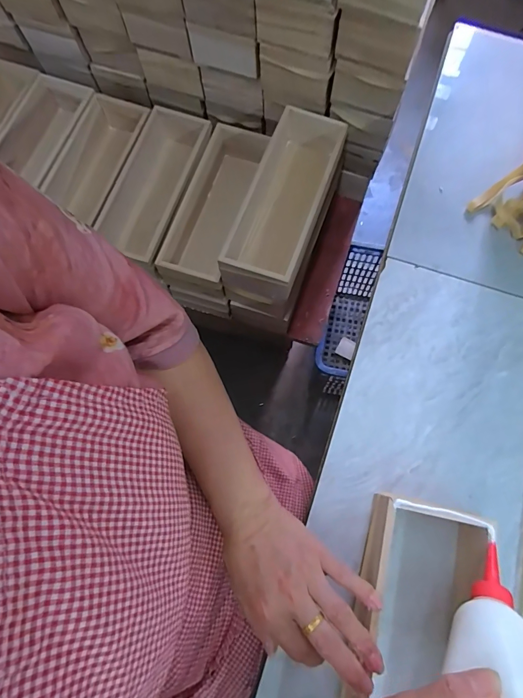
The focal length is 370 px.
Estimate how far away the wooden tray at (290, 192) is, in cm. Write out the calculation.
Opposite edges: (315, 114), (248, 290)
Physical size: about 28.7 cm
Size in the image = sqrt((315 - 248)^2 + (290 - 114)^2) = 188 px
Distance from the camera = focal length * physical size / size in the image = 370 * 28.7 / 188 = 56.5 cm
